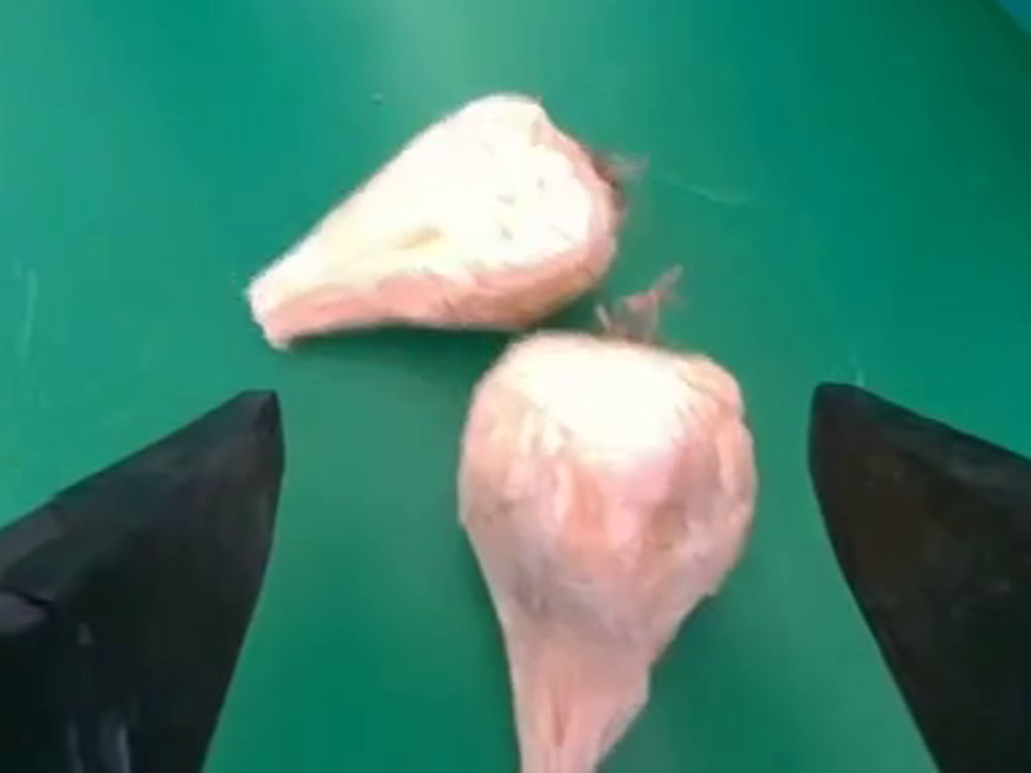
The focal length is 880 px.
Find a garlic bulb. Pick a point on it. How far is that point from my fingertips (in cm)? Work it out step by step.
Where the fingertips would meet: at (531, 434), depth ≈ 10.9 cm
Garlic bulb: at (471, 237), depth ≈ 14.8 cm
Ahead = object depth − fingertip depth = 14.8 − 10.9 = 3.9 cm
Right of the fingertips ≈ -0.6 cm
Down from the fingertips ≈ -2.7 cm
Distance = √(ahead² + right² + down²) = √(3.9² + (-0.6)² + (-2.7)²) = 4.8 cm
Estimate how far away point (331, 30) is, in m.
0.20
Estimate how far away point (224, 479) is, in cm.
8.7
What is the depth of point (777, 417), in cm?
16.4
